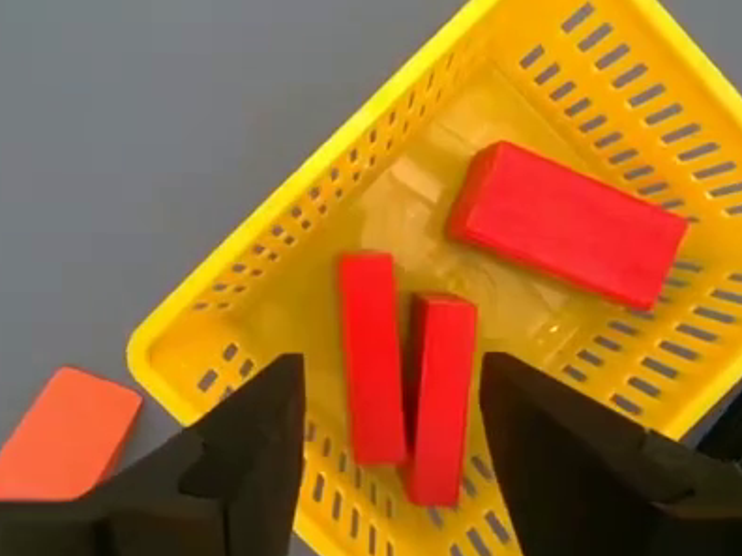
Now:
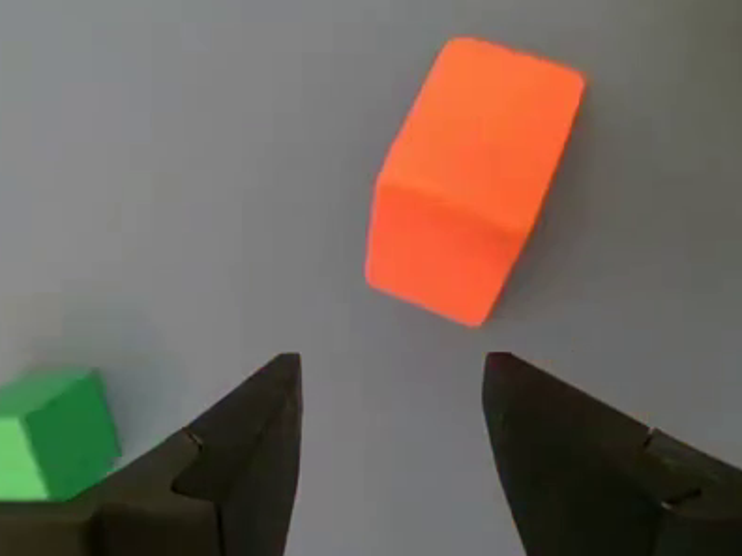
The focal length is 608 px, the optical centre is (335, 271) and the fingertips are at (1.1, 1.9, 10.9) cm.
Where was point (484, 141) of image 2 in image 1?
[66, 443]
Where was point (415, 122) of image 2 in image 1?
[21, 430]
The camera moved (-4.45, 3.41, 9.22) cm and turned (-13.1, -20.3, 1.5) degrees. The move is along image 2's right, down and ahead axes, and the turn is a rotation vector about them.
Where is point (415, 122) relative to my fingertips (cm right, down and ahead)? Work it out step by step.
Same point in image 1: (21, 430)
Lens distortion: small
With the camera's turn undone = (21, 430) rotated by (13.1, 20.3, -1.5) degrees = (268, 282)
Parallax in y = 282 - 122 = 160 px
Pixels from centre = 282 - 271 = 11 px
Depth = (focal length * move down - pixels from centre * move ahead) / parallax = (608 * 3.41 - 11 * 9.22) / 160 = (2073.28 - 101.42) / 160 = 1971.86 / 160 = 12.3 cm
Right of the camera = (x - centre x) * depth / focal length = (415 - 335) * 12.3 / 608 = 1.6 cm
Down from the camera = (y - centre y) * depth / focal length = (122 - 271) * 12.3 / 608 = -3.0 cm
From the fingertips = (right, down, depth) - fingertips = (1.6, -3.0, 12.3) - (1.1, 1.9, 10.9) = (0.5, -4.9, 1.4) cm
Between the fingers? no
